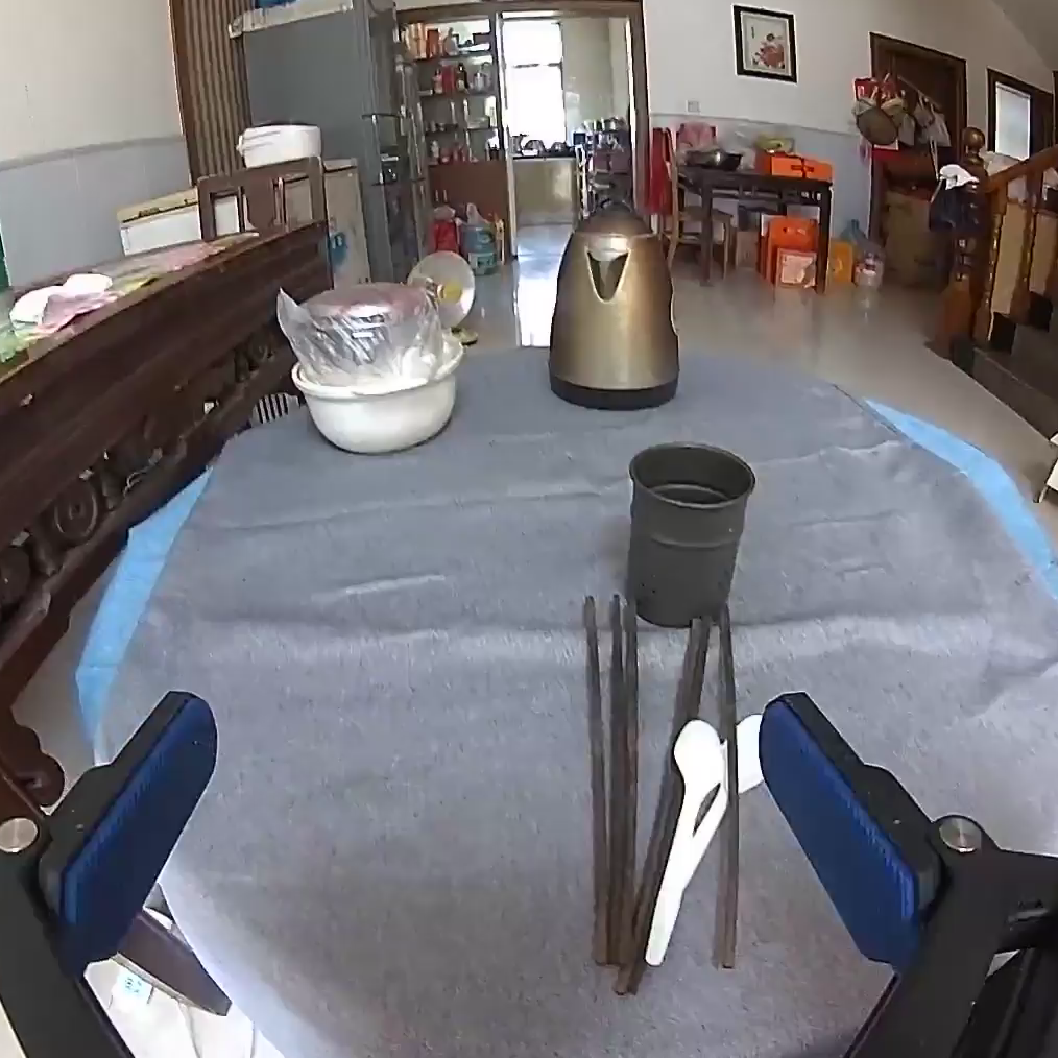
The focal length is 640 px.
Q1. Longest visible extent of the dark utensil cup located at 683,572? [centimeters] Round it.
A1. ~12cm

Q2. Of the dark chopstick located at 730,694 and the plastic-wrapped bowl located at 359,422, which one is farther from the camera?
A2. the plastic-wrapped bowl

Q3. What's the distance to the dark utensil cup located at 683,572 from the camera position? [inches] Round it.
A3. ~15in

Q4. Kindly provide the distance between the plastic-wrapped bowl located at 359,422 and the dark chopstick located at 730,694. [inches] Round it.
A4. ~17in

